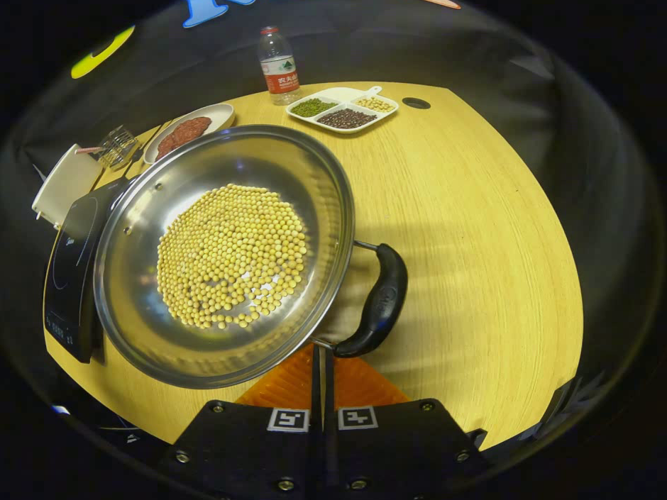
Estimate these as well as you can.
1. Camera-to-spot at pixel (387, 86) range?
around 377 mm
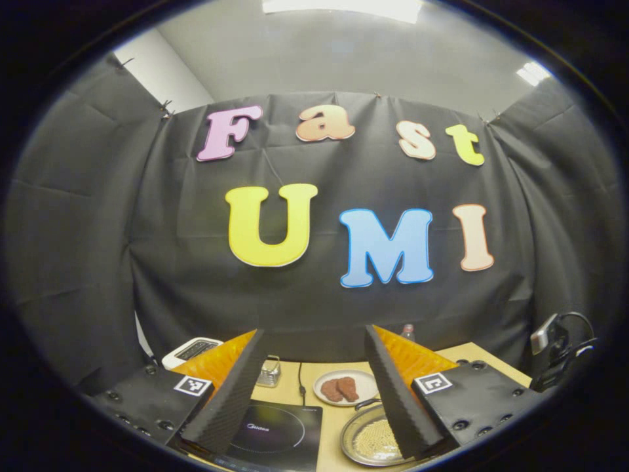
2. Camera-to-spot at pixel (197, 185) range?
around 769 mm
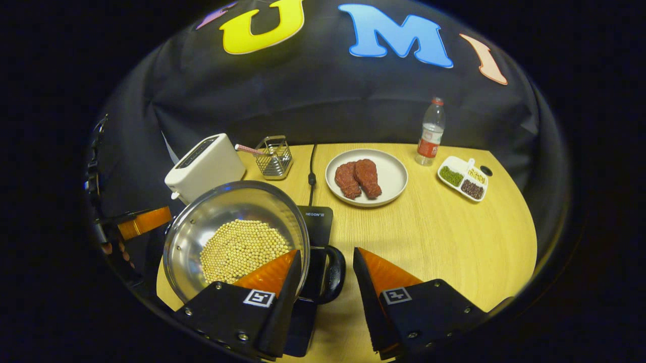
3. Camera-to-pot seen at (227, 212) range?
around 242 mm
